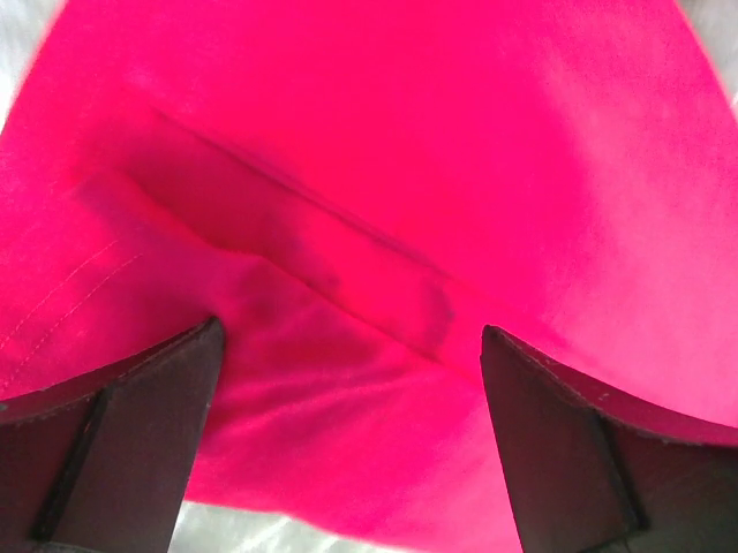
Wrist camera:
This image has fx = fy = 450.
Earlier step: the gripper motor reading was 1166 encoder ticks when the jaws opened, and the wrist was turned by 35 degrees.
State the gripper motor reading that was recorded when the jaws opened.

The gripper motor reading was 1166 encoder ticks.

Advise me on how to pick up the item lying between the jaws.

Pinch a raised fold gently and lift slowly so that it doesn't snag or pull at the stitching.

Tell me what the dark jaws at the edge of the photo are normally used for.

They are normally used for gripping and holding things.

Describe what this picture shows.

A creased, bright pinkish-red piece of fabric with some stitching lies on a pale surface, with two dark gripper jaws reaching in from the bottom corners.

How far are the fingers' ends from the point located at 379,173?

About 54 millimeters straight-line.

